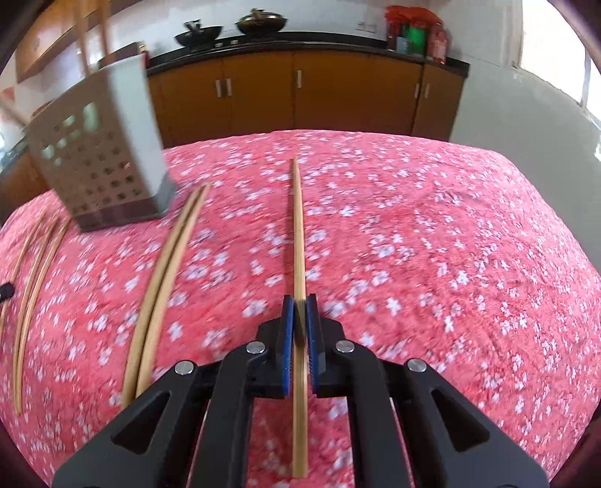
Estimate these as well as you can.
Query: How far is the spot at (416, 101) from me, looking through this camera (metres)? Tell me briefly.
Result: Somewhere near 1.161 metres.
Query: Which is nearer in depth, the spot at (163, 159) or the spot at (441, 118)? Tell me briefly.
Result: The spot at (163, 159), it seems.
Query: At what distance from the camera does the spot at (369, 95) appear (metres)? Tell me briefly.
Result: 1.138 metres.
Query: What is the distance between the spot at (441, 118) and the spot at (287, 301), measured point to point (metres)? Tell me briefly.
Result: They're about 1.776 metres apart.
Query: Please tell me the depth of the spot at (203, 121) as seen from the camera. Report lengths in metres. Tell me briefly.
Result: About 1.144 metres.
